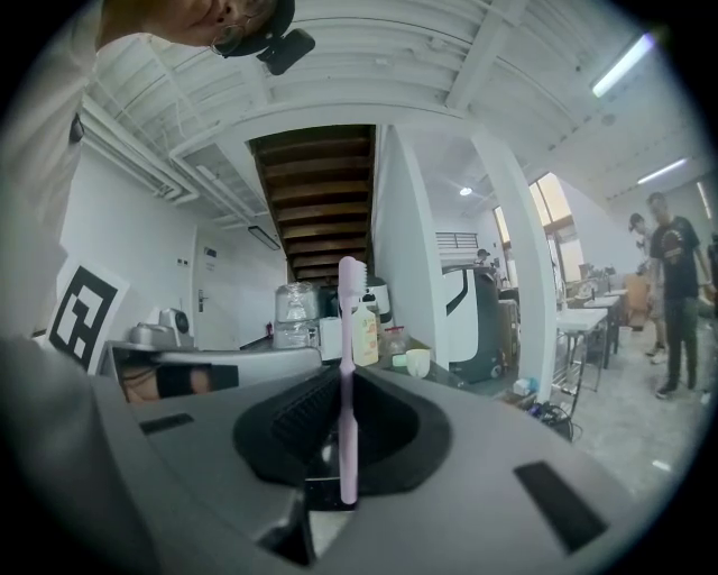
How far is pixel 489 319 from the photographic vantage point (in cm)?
121.3

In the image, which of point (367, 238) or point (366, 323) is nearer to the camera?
point (366, 323)

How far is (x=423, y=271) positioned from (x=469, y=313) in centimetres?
59.5

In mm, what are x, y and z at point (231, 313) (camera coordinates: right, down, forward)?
(-2183, 494, 2619)

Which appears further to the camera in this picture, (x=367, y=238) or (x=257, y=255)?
(x=257, y=255)

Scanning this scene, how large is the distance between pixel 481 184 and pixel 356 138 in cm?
410.4

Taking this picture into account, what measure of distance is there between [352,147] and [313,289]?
153.0 cm

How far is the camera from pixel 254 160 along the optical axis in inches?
52.18

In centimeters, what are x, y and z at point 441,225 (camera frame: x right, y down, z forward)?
(298.6, -209.4, 526.7)

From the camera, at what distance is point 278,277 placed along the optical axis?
4294 mm

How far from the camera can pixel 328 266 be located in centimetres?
277.1

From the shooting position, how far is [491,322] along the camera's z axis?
3.965 feet

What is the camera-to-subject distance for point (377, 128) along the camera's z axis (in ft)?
4.535

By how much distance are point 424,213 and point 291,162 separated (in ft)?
4.837

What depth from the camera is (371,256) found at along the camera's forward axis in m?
2.743

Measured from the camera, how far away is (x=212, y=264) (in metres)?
2.227

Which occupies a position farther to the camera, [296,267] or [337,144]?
[296,267]

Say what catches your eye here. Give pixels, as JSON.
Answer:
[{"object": "pink toothbrush", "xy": [348, 337]}]
